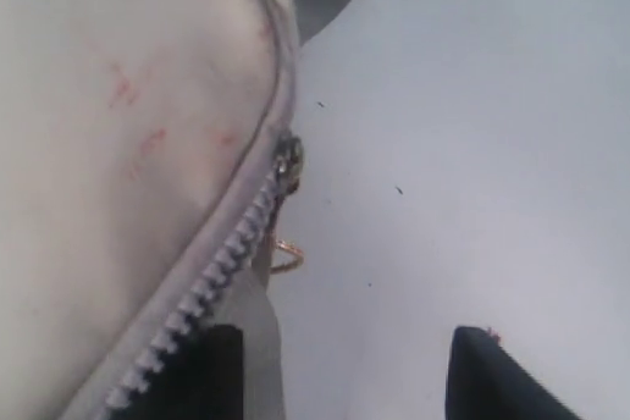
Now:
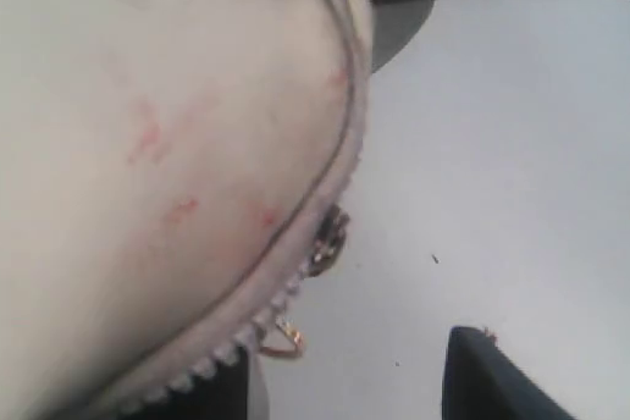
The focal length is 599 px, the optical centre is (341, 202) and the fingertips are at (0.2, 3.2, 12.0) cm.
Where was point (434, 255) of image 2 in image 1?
[398, 187]
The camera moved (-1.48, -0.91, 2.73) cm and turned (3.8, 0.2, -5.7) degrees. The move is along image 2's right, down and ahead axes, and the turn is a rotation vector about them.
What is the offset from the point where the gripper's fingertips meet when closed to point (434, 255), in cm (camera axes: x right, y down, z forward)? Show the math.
Same point in image 1: (398, 187)
Lens distortion: small
Corrected for the turn = (398, 187) rotated by (-3.8, -0.2, 5.7) degrees = (395, 232)
Disparity in x = 395 - 434 = -39 px
Pixels from centre = 395 - 341 = 54 px
Depth = (focal length * move right - pixels from centre * move ahead) / disparity = (599 * (-1.48) - 54 * 2.73) / (-39) = (-886.52 - 147.42) / (-39) = -1033.94 / (-39) = 26.5 cm
Right of the camera = (x - centre x) * depth / focal length = (434 - 341) * 26.5 / 599 = 4.1 cm
Down from the camera = (y - centre y) * depth / focal length = (255 - 202) * 26.5 / 599 = 2.3 cm
From the fingertips = (right, down, depth) - fingertips = (4.1, 2.3, 26.5) - (0.2, 3.2, 12.0) = (3.9, -0.9, 14.5) cm
Would the fingertips close on that exact spot? no
